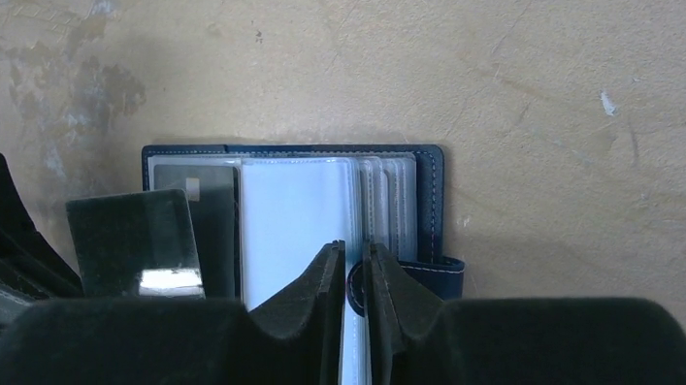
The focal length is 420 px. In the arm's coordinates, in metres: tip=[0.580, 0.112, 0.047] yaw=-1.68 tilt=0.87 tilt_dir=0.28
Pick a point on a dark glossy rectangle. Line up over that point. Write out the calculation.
Dark glossy rectangle: at (132, 236)
Where the gripper would land: (362, 256)
Gap right in the image ≈ -0.098 m
Gap up in the image ≈ 0.004 m
Image right, in the arm's axes = (cos(yaw), sin(yaw)) = (cos(-1.68), sin(-1.68)) = (-0.109, -0.994)
Image up, in the arm's axes = (-sin(yaw), cos(yaw)) = (0.994, -0.109)
Move = gap right · image right + gap up · image up = -0.098 · (-0.109, -0.994) + 0.004 · (0.994, -0.109) = (0.015, 0.097) m
Goal = tip + move = (0.580, 0.112) + (0.015, 0.097) = (0.595, 0.209) m
Length of the move = √(0.015² + 0.097²) = 0.098 m
Lined up to begin with (within 0.02 m)? 0.098 ≥ 0.02, so no
